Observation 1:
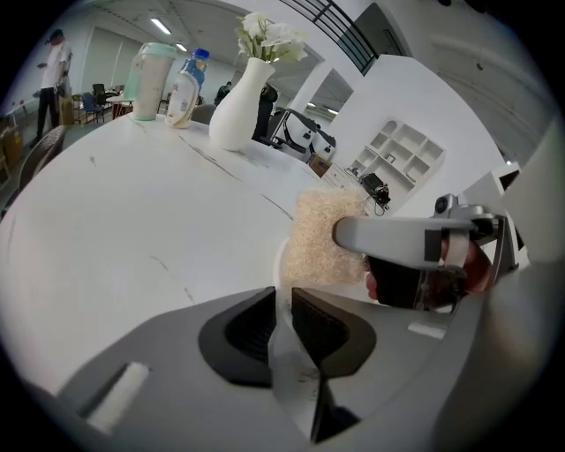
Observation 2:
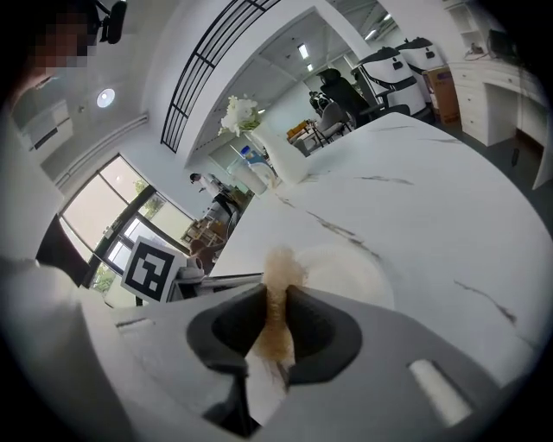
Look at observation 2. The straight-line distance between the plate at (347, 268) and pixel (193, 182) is 4108 millimetres.
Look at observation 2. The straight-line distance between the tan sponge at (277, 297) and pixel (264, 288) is 13 millimetres.
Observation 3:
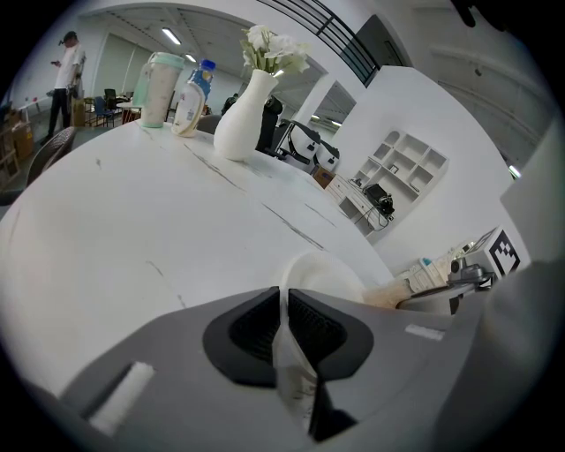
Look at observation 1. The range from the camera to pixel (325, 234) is 108 millimetres.
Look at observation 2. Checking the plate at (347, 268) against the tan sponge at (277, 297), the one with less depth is the tan sponge.
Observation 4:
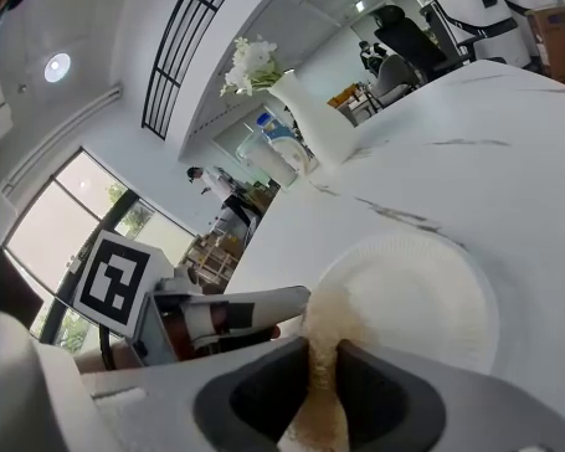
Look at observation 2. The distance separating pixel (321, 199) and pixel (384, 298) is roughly 209 millimetres.
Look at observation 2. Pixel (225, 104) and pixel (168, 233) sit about 4151 millimetres from each other.
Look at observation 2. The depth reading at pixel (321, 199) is 264 millimetres.
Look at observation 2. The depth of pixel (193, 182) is 3220 millimetres.
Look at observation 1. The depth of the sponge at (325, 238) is 108 millimetres.
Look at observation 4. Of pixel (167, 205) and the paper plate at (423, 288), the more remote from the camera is pixel (167, 205).
